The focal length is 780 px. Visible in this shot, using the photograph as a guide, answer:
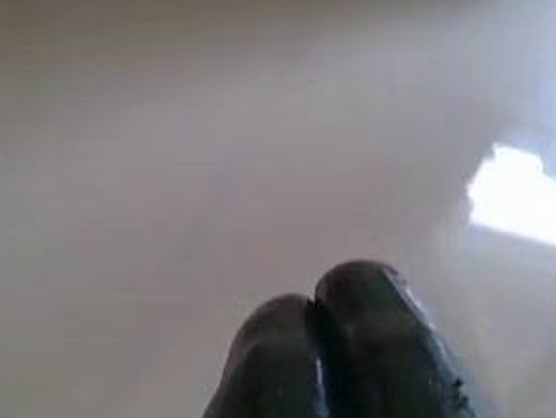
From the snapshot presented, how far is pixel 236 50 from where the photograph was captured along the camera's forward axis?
3.412 ft

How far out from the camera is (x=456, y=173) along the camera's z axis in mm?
941

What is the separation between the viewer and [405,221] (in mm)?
899

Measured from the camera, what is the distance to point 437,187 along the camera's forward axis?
928mm

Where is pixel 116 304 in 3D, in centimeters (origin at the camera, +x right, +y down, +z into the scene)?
(-17.6, 10.4, 82.8)

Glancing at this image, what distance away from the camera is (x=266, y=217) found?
88.6 cm

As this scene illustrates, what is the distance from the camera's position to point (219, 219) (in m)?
0.883

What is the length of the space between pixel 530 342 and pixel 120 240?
467mm

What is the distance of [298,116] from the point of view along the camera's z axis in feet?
3.199

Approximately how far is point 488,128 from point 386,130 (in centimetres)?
13.2

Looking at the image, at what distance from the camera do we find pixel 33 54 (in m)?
1.011

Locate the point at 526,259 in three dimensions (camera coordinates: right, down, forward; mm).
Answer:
(284, 58, 891)

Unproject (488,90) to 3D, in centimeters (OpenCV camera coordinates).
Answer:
(27.5, -15.5, 102.5)

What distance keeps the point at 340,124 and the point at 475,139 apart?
169 millimetres

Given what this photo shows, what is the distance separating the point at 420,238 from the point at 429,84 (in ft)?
0.790

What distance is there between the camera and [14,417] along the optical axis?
0.783m
